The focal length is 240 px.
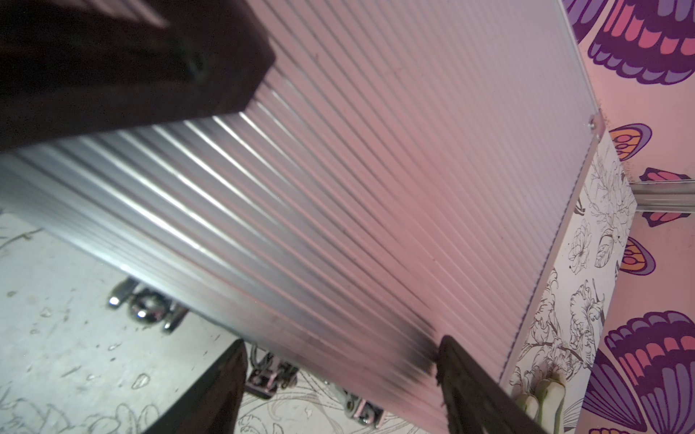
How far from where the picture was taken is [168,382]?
10.9 cm

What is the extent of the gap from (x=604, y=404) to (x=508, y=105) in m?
0.473

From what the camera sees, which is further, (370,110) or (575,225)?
(575,225)

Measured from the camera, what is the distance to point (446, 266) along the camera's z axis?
105mm

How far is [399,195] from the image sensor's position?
9.2 cm

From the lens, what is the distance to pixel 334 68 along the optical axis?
77mm

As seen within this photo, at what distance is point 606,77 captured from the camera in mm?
316

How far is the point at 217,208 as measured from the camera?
0.064 m

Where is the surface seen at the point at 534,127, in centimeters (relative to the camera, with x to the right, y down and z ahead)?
(10.7, -4.4, 13.5)

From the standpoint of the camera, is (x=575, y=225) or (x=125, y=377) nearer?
(x=125, y=377)

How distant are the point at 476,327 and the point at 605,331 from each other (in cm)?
45.4

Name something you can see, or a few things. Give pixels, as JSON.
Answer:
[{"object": "latches", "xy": [270, 372]}]

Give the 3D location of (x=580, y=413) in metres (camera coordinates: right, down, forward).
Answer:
(0.324, 0.253, 0.330)

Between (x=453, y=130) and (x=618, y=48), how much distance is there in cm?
36.8

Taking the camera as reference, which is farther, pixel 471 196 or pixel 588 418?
pixel 588 418

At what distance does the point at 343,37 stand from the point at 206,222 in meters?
0.067

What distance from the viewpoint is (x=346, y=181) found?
0.266 feet

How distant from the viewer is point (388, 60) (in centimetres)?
8.6
